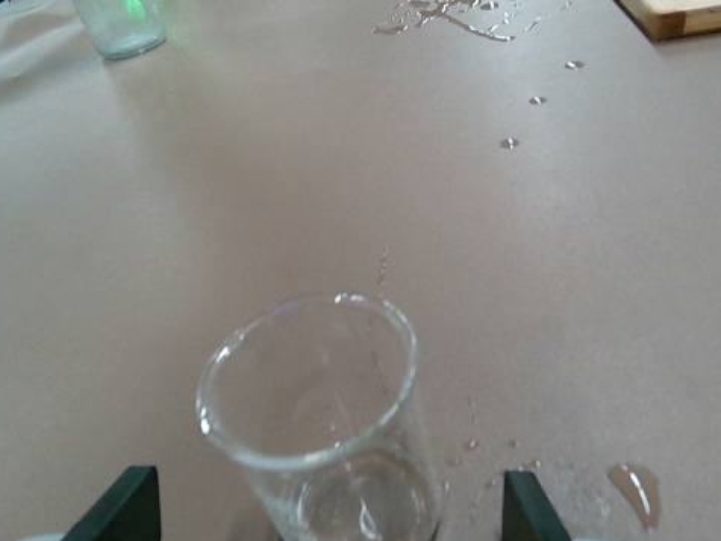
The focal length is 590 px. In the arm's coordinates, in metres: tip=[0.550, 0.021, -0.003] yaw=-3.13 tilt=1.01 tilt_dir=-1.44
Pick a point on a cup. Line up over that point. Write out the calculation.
Cup: pixel (305, 396)
Going straight down, the gripper lands at: (340, 490)
Error right in the picture ≈ -0.014 m
Error up in the picture ≈ 0.036 m
Picture right, in the arm's axes = (cos(yaw), sin(yaw)) = (cos(-3.13), sin(-3.13)) = (-1.000, -0.012)
Picture up, in the arm's axes = (-sin(yaw), cos(yaw)) = (0.012, -1.000)
Move = error right × picture right + error up × picture up = -0.014 × (-1.000, -0.012) + 0.036 × (0.012, -1.000) = (0.014, -0.036) m
Goal = tip + move = (0.550, 0.021) + (0.014, -0.036) = (0.564, -0.015) m
Distance to move = √(0.014² + (-0.036)²) = 0.039 m
Lined up already (within 0.02 m)? 0.039 ≥ 0.02, so no
